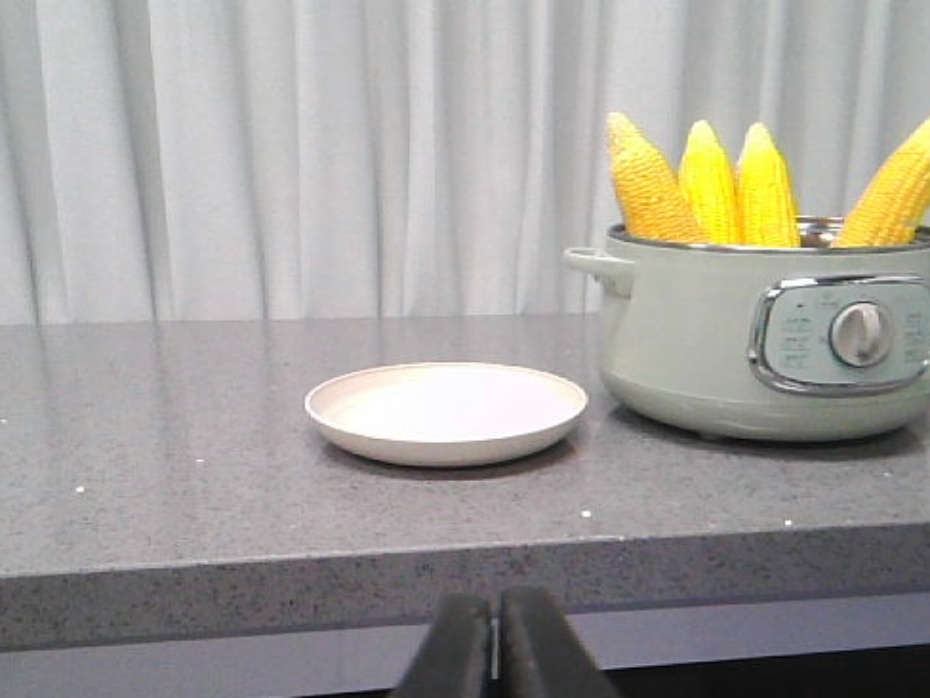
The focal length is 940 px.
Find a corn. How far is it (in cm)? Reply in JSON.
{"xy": [890, 208], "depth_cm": 67.5}
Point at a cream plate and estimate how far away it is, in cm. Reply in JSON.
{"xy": [422, 414], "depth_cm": 69.0}
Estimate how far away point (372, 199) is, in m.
1.06
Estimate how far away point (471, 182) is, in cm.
107.1
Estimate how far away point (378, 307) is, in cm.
109.4
